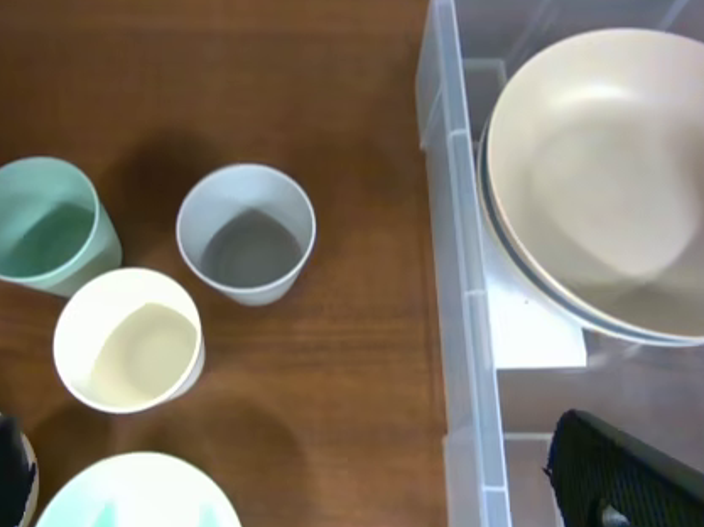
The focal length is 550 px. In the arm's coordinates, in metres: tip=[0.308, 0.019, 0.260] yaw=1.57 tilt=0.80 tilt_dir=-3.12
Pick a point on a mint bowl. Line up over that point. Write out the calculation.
Mint bowl: pixel (139, 507)
Spot straight below the gripper: (301, 444)
Error right in the picture ≈ -0.100 m
Error up in the picture ≈ -0.038 m
Picture right, in the arm's axes = (cos(yaw), sin(yaw)) = (cos(1.57), sin(1.57)) = (0.001, 1.000)
Picture up, in the arm's axes = (-sin(yaw), cos(yaw)) = (-1.000, 0.001)
Move = error right × picture right + error up × picture up = -0.100 × (0.001, 1.000) + (-0.038) × (-1.000, 0.001) = (0.038, -0.100) m
Target = tip + move = (0.308, 0.019) + (0.038, -0.100) = (0.346, -0.081) m
Distance to move = √(0.038² + (-0.100)²) = 0.107 m
Lined up to begin with (within 0.02 m)? 0.107 ≥ 0.02, so no
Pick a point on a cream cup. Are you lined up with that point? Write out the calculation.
Cream cup: pixel (129, 342)
Spot straight below the gripper: (301, 444)
Error right in the picture ≈ -0.114 m
Error up in the picture ≈ 0.063 m
Picture right, in the arm's axes = (cos(yaw), sin(yaw)) = (cos(1.57), sin(1.57)) = (0.001, 1.000)
Picture up, in the arm's axes = (-sin(yaw), cos(yaw)) = (-1.000, 0.001)
Move = error right × picture right + error up × picture up = -0.114 × (0.001, 1.000) + 0.063 × (-1.000, 0.001) = (-0.063, -0.114) m
Target = tip + move = (0.308, 0.019) + (-0.063, -0.114) = (0.245, -0.095) m
Distance to move = √((-0.063)² + (-0.114)²) = 0.130 m
Lined up (within 0.02 m)? 0.130 ≥ 0.02, so no
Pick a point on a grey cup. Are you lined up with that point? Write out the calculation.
Grey cup: pixel (245, 237)
Spot straight below the gripper: (301, 444)
Error right in the picture ≈ -0.040 m
Error up in the picture ≈ 0.138 m
Picture right, in the arm's axes = (cos(yaw), sin(yaw)) = (cos(1.57), sin(1.57)) = (0.001, 1.000)
Picture up, in the arm's axes = (-sin(yaw), cos(yaw)) = (-1.000, 0.001)
Move = error right × picture right + error up × picture up = -0.040 × (0.001, 1.000) + 0.138 × (-1.000, 0.001) = (-0.138, -0.040) m
Target = tip + move = (0.308, 0.019) + (-0.138, -0.040) = (0.170, -0.021) m
Distance to move = √((-0.138)² + (-0.040)²) = 0.144 m
Lined up (within 0.02 m)? 0.144 ≥ 0.02, so no
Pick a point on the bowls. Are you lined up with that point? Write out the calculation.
Bowls: pixel (657, 183)
Spot straight below the gripper: (301, 444)
Error right in the picture ≈ 0.246 m
Error up in the picture ≈ 0.173 m
Picture right, in the arm's axes = (cos(yaw), sin(yaw)) = (cos(1.57), sin(1.57)) = (0.001, 1.000)
Picture up, in the arm's axes = (-sin(yaw), cos(yaw)) = (-1.000, 0.001)
Move = error right × picture right + error up × picture up = 0.246 × (0.001, 1.000) + 0.173 × (-1.000, 0.001) = (-0.173, 0.246) m
Target = tip + move = (0.308, 0.019) + (-0.173, 0.246) = (0.135, 0.265) m
Distance to move = √((-0.173)² + 0.246²) = 0.301 m
Lined up (within 0.02 m)? 0.301 ≥ 0.02, so no
